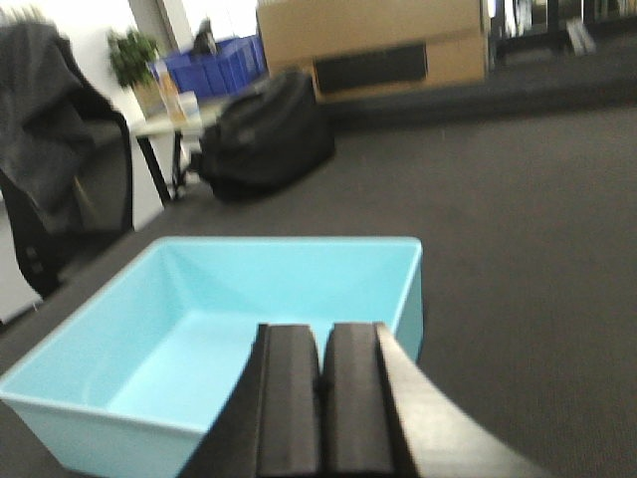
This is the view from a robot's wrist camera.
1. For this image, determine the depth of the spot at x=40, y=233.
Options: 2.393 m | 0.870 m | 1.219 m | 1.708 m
1.219 m
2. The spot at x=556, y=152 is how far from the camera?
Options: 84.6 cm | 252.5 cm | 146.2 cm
84.6 cm
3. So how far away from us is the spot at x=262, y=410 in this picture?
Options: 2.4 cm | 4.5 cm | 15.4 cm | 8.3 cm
8.3 cm
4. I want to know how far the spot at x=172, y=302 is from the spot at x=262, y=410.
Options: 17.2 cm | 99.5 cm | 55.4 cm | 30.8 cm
55.4 cm
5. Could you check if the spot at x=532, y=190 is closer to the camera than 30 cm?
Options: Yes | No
No
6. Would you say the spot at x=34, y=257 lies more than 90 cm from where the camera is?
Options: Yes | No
Yes
